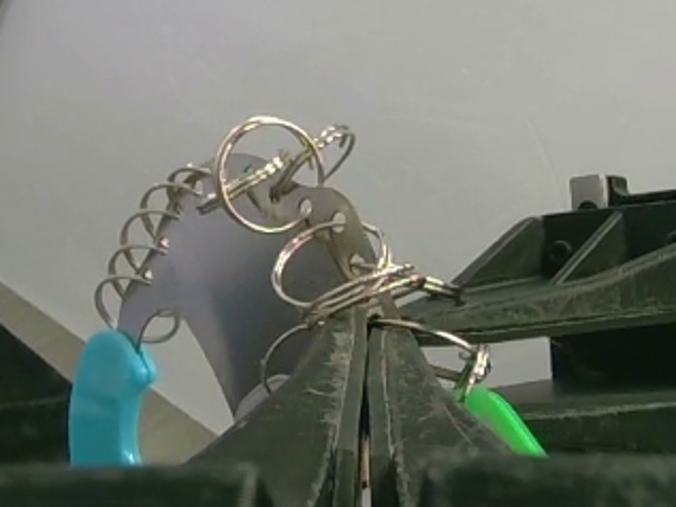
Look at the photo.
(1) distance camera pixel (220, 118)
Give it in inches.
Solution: 30.4 in
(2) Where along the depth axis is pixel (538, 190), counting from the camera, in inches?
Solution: 27.3 in
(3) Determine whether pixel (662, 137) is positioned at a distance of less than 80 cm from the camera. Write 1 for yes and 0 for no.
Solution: 1
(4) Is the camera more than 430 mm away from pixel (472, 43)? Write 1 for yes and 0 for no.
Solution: 1
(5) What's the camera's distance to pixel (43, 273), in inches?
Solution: 33.9 in
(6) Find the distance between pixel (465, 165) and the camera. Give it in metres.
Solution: 0.709 m
